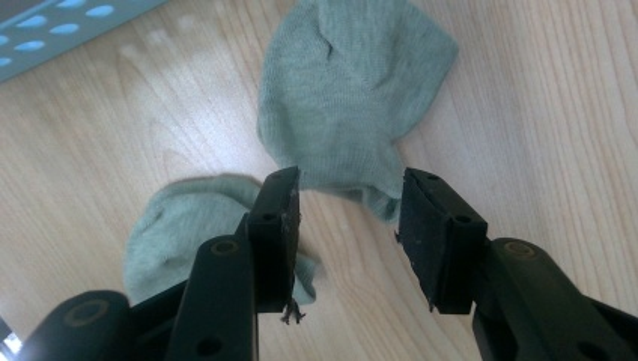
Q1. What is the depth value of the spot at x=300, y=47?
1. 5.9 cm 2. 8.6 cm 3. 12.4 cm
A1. 3

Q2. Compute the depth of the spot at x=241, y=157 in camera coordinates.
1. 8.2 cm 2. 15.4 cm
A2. 2

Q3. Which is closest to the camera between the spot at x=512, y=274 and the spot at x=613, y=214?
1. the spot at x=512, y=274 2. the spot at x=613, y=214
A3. 1

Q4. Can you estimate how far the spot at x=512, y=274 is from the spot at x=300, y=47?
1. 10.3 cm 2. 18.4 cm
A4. 1

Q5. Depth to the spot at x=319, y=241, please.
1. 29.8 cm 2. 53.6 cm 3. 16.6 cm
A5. 3

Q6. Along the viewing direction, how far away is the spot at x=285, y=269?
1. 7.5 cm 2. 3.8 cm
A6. 1

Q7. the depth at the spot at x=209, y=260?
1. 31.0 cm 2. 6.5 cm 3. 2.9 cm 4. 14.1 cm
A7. 2

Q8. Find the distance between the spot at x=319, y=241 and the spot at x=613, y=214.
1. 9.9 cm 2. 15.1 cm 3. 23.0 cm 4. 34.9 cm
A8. 2

